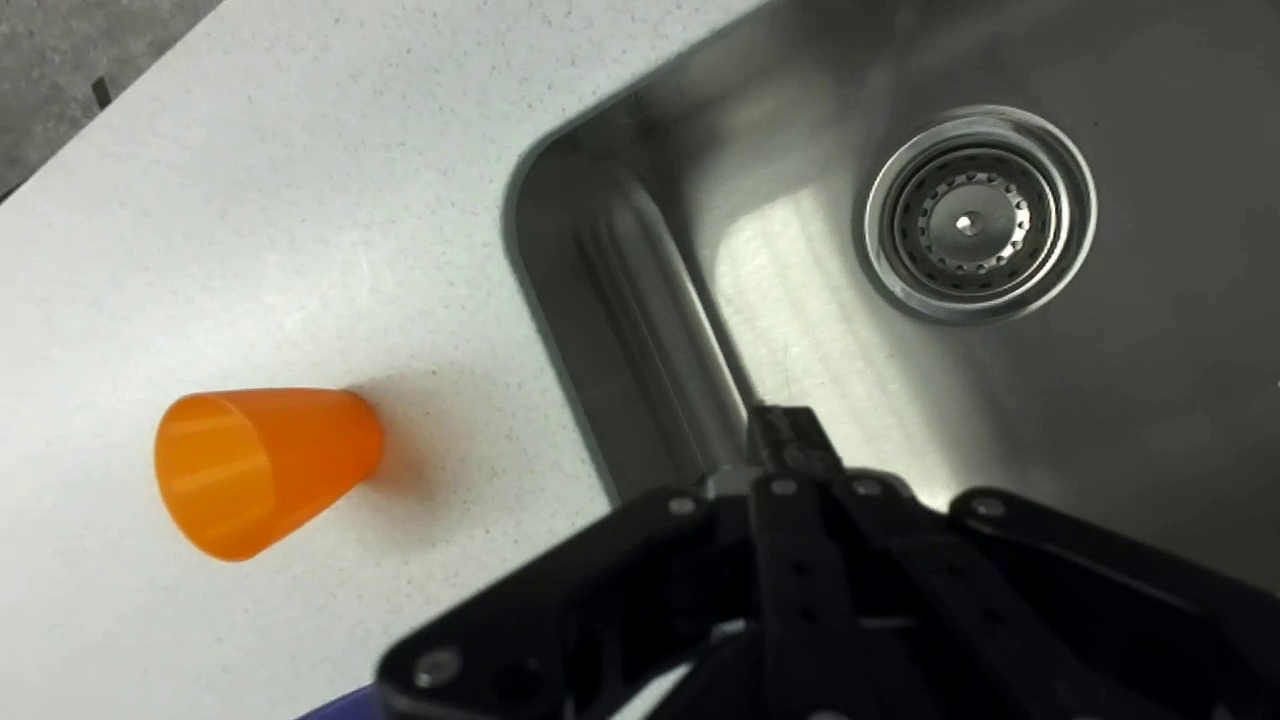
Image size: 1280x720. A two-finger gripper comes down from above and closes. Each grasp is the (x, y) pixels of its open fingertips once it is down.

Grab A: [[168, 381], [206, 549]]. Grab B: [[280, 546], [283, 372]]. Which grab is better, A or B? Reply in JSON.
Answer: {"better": "B", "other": "misses"}

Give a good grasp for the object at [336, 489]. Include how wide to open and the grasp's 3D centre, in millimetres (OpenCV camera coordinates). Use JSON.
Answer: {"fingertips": [[250, 370], [310, 543]], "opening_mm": 90, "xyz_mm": [-179, 47, 362]}

